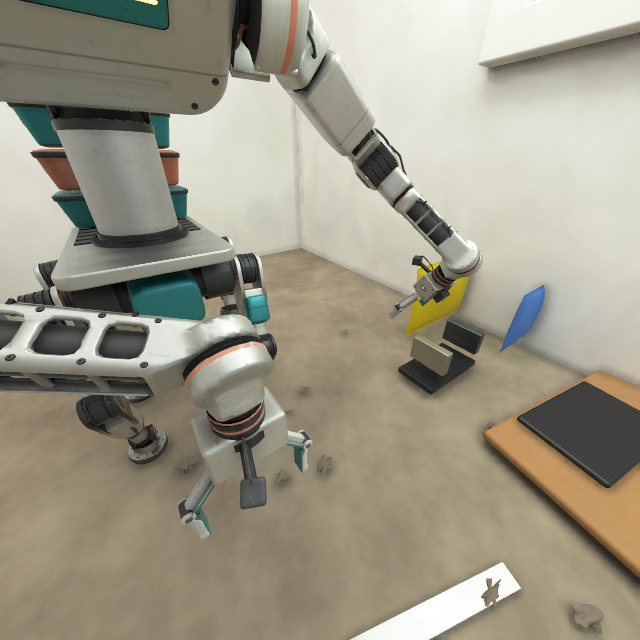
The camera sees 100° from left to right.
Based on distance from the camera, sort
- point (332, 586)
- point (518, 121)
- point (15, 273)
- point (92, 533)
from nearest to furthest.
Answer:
point (332, 586)
point (92, 533)
point (518, 121)
point (15, 273)

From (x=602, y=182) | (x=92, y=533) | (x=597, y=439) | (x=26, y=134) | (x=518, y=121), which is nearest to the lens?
(x=92, y=533)

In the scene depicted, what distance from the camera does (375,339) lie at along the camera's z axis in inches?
48.55

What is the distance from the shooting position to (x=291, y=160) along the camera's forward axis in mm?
2110

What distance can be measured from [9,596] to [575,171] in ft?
5.92

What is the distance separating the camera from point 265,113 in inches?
73.67

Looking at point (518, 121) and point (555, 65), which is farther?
point (518, 121)

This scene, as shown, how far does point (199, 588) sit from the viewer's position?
520 mm

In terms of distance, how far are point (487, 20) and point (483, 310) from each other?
1.06 m

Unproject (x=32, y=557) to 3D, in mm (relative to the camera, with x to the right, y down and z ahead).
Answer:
(-604, 499, 562)

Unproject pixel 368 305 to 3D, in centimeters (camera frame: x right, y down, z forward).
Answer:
(27.5, -8.2, 151.8)

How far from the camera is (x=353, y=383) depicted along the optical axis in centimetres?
99.3

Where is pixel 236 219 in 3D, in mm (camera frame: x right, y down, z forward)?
(-643, -774, 2061)

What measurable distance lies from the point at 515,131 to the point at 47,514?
181.6 cm

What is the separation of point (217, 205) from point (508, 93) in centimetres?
172.9

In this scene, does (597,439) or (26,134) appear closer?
(597,439)

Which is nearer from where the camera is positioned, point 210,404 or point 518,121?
point 210,404

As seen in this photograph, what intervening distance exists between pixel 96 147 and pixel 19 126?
1486 mm

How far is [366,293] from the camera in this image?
5.424 feet

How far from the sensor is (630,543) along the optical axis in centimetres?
54.2

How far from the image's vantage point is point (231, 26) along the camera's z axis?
40.6cm

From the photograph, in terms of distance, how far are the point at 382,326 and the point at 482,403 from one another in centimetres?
54.5

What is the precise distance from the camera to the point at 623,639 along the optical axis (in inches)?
18.24
